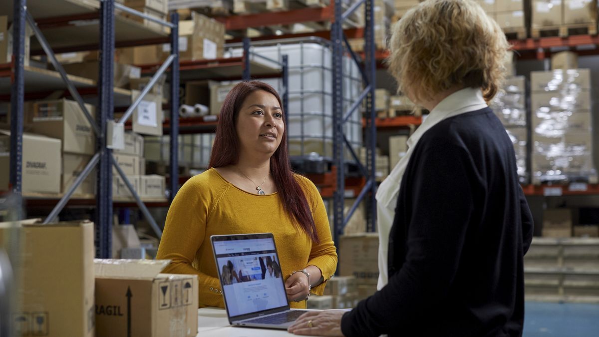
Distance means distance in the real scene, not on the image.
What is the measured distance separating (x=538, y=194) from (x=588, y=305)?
6.50 ft

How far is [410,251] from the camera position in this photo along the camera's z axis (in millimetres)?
1412

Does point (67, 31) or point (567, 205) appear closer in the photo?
point (67, 31)

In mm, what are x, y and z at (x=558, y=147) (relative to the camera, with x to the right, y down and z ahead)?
(3372, -279, 8562)

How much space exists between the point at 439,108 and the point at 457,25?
0.19 m

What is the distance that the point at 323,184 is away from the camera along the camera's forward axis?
6.94 metres

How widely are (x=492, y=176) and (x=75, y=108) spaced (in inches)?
149

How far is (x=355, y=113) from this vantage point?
309 inches

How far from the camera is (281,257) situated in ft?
8.13

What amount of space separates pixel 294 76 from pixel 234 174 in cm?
471

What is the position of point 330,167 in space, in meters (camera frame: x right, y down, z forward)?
(0.37, -0.01, 7.75)

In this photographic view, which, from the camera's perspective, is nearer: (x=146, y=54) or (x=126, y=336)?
(x=126, y=336)

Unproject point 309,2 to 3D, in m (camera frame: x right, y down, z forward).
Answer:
(0.13, -2.07, 8.22)

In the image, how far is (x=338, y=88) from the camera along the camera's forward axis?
6.34m

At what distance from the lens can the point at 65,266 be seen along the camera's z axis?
4.88 feet

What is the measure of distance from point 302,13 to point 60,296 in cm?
725

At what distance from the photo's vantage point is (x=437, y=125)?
4.77ft

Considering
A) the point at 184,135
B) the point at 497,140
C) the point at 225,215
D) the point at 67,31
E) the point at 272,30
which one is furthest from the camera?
the point at 272,30

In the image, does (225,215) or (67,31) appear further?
(67,31)

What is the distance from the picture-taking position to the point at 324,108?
277 inches

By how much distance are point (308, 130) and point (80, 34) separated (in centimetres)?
254

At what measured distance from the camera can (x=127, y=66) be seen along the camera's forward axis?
5.49 meters

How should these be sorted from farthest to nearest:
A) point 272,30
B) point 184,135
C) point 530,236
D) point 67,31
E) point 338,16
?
point 272,30 → point 184,135 → point 338,16 → point 67,31 → point 530,236
